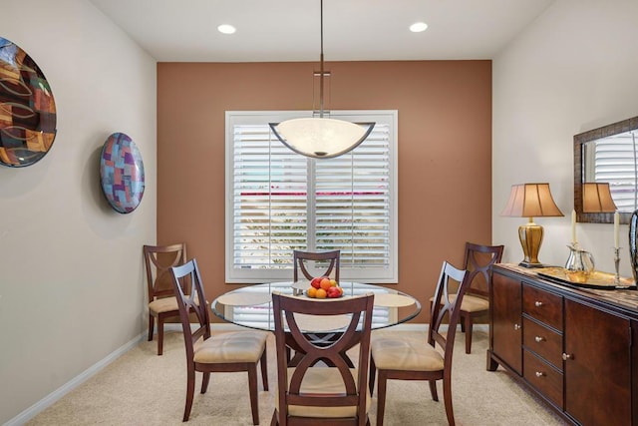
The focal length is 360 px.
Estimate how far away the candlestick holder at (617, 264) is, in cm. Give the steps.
Opposite edges: (617, 247), (617, 285)
Real span ≈ 21.2 cm
Span in pixels = 285 - 247 = 38 px
Depth = focal length × real span / span in pixels = 360 × 21.2 / 38 = 200.8 cm
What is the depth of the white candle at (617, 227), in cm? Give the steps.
Opposite edges: (616, 210), (616, 249)
Real span ≈ 21.3 cm
Span in pixels = 249 - 210 = 39 px
Depth = focal length × real span / span in pixels = 360 × 21.3 / 39 = 196.6 cm
